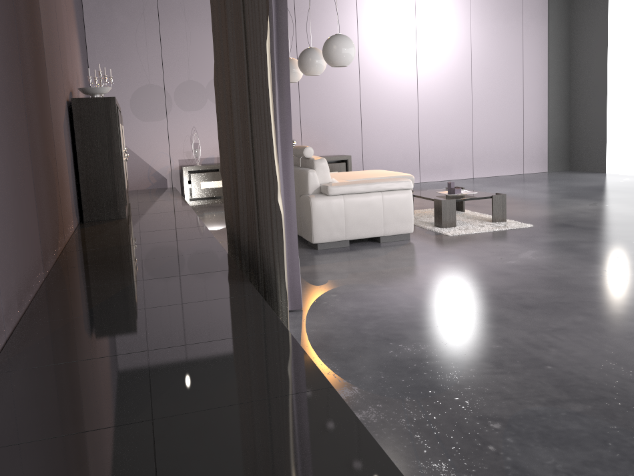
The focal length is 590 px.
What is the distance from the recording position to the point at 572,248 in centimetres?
459

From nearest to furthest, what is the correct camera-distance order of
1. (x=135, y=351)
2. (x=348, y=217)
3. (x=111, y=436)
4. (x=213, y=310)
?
1. (x=111, y=436)
2. (x=135, y=351)
3. (x=213, y=310)
4. (x=348, y=217)

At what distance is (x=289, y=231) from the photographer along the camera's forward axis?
3.25 meters

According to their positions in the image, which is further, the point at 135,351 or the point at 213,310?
the point at 213,310

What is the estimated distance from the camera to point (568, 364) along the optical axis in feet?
8.23

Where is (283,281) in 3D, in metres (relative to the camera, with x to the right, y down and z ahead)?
(-0.16, 0.21, 2.86)

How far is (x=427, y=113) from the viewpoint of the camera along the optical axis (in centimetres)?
962

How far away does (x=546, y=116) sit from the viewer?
10293 millimetres

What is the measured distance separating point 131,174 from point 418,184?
14.6ft

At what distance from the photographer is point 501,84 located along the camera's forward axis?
9932 mm

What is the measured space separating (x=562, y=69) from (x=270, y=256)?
9045mm

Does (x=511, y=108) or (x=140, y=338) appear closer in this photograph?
(x=140, y=338)

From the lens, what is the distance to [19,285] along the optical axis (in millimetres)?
2519

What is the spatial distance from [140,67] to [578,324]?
7.05 m

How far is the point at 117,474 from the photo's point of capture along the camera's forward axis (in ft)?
4.34

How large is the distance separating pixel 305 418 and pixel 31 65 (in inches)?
109

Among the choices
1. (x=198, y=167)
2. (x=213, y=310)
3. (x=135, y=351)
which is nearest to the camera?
(x=135, y=351)

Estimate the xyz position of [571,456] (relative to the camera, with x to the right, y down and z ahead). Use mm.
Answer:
(774, 662, 1851)

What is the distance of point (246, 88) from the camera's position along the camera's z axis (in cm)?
326

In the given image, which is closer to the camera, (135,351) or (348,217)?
(135,351)

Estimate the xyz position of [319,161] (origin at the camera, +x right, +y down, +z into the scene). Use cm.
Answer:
(2, -67, 509)

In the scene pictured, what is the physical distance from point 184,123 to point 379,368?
6722 mm

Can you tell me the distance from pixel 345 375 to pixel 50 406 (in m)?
1.20
